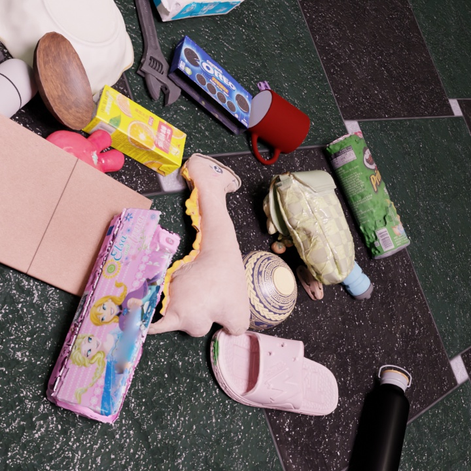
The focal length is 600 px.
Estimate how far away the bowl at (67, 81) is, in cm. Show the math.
Edge pixels: (43, 35), (80, 130)
Physical span ≈ 12.0 cm
Apparent span = √((80 − 43)² + (130 − 35)²) = 102 px
Distance from the camera = focal length × physical span ÷ apparent span = 600 × 12.0 ÷ 102 = 70.6 cm
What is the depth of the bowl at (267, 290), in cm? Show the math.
Edge pixels: (260, 250), (268, 328)
Physical span ≈ 11.1 cm
Apparent span = √((268 − 260)² + (328 − 250)²) = 78 px
Distance from the camera = focal length × physical span ÷ apparent span = 600 × 11.1 ÷ 78 = 85.4 cm
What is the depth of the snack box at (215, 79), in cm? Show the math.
Edge pixels: (174, 51), (249, 120)
Physical span ≈ 15.6 cm
Apparent span = √((249 − 174)² + (120 − 51)²) = 102 px
Distance from the camera = focal length × physical span ÷ apparent span = 600 × 15.6 ÷ 102 = 91.8 cm
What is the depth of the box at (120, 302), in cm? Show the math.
Edge pixels: (157, 211), (76, 413)
Physical span ≈ 23.4 cm
Apparent span = √((157 − 76)² + (413 − 211)²) = 218 px
Distance from the camera = focal length × physical span ÷ apparent span = 600 × 23.4 ÷ 218 = 64.4 cm
